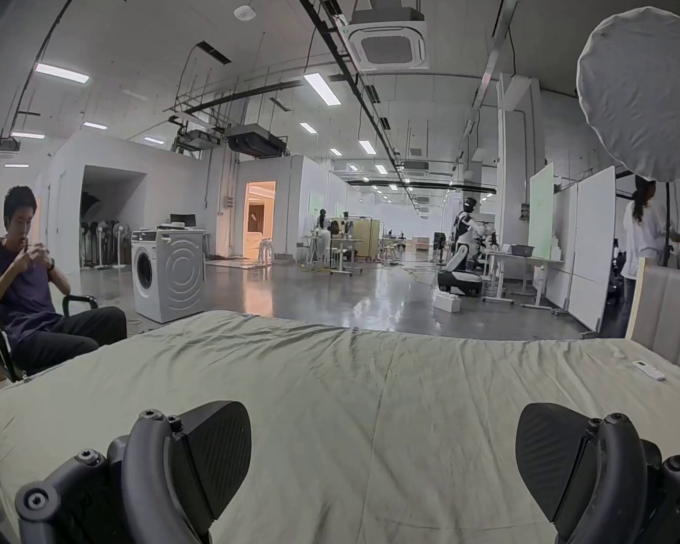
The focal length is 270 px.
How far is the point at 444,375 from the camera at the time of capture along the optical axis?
65.8 cm

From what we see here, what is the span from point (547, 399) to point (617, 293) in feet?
16.49

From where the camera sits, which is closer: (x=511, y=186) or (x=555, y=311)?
(x=555, y=311)

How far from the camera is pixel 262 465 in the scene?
0.36 meters

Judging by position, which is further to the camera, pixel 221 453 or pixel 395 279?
pixel 395 279

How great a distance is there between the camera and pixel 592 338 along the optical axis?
1841 mm

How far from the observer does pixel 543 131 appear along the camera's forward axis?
177.20 inches

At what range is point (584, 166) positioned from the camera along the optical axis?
475.7cm

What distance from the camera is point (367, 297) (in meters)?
3.81

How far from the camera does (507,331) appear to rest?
2.31 metres

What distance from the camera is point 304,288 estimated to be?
14.223ft

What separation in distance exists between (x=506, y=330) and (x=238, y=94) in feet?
20.56

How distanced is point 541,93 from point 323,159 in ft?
21.55

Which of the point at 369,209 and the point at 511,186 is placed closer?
the point at 511,186

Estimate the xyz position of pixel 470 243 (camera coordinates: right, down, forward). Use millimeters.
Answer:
(1961, -438, 3765)

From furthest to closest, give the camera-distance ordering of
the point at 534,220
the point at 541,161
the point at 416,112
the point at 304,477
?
the point at 416,112 → the point at 541,161 → the point at 534,220 → the point at 304,477

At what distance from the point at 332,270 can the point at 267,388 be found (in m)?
5.16

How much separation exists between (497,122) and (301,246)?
6.07 metres

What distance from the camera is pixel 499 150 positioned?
5.17 meters

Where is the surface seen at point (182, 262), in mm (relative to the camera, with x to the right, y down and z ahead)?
(-1505, -89, 2335)

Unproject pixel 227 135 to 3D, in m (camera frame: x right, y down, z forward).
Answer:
(-3.004, -3.463, 6.139)

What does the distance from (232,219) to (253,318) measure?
7.20 meters

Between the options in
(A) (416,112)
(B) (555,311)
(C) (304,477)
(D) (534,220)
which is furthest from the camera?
(A) (416,112)
